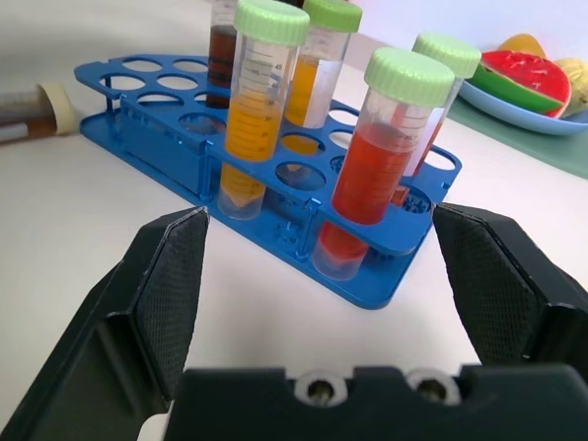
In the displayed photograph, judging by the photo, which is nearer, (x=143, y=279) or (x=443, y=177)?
(x=143, y=279)

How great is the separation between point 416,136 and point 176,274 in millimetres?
119

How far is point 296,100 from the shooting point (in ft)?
0.822

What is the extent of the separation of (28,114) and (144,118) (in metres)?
0.079

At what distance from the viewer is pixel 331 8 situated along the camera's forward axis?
0.696ft

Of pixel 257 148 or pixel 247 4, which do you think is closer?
pixel 247 4

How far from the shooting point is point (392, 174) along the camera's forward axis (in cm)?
16.9

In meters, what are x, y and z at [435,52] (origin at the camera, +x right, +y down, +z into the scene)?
(0.070, -0.083, 0.192)

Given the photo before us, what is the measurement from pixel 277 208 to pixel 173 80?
0.131 metres

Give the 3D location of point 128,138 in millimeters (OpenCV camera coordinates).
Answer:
(-104, -52, 243)

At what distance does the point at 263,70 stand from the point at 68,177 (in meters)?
0.138

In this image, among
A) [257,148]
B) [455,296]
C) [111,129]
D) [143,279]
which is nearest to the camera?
[143,279]

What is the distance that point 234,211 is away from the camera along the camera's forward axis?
0.229 m

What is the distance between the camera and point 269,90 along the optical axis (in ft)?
0.606

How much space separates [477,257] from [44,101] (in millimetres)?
273

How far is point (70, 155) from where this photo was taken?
9.67 inches

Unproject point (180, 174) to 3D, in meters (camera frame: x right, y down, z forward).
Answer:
(-0.068, -0.028, 0.232)

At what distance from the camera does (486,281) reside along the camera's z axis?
3.07 inches

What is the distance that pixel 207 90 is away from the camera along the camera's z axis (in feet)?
0.876

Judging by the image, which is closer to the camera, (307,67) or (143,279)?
(143,279)

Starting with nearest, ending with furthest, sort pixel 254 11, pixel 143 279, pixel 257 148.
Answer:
pixel 143 279
pixel 254 11
pixel 257 148

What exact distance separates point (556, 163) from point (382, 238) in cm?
35.0

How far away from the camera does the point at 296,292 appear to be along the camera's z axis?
0.204 metres
